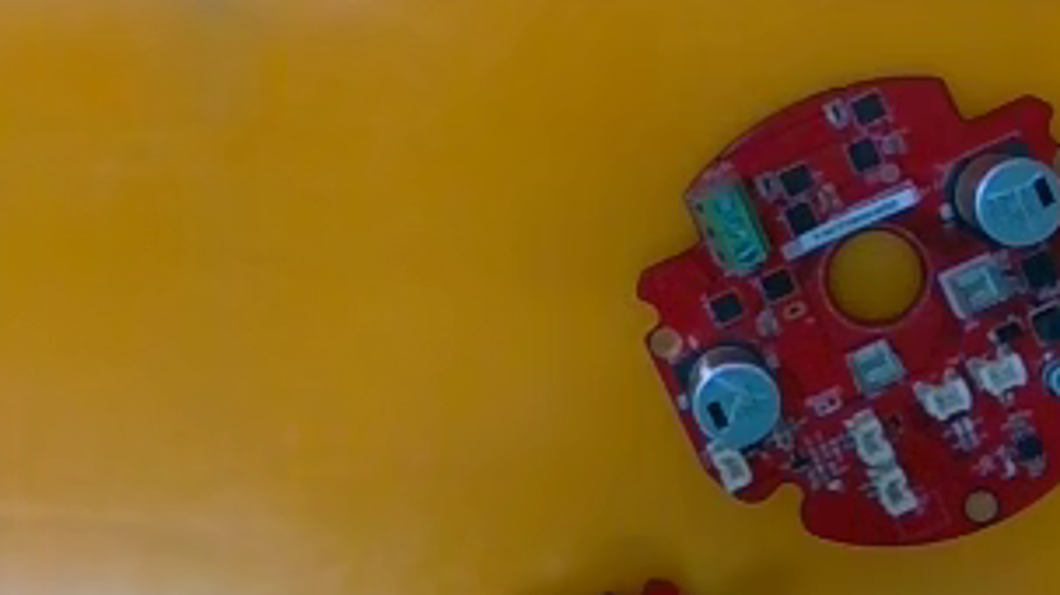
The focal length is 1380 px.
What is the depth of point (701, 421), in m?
0.256
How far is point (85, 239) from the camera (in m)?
0.279
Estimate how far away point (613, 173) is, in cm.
27.0
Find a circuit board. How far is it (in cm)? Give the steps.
Location: (995, 383)
Endpoints: (793, 106), (1000, 519)
Apparent size = √((1000 - 793)² + (519 - 106)²) = 462 px
True size ≈ 9.1 cm
Depth = focal length · true size / apparent size = 1380 · 9.1 / 462 = 27.2 cm
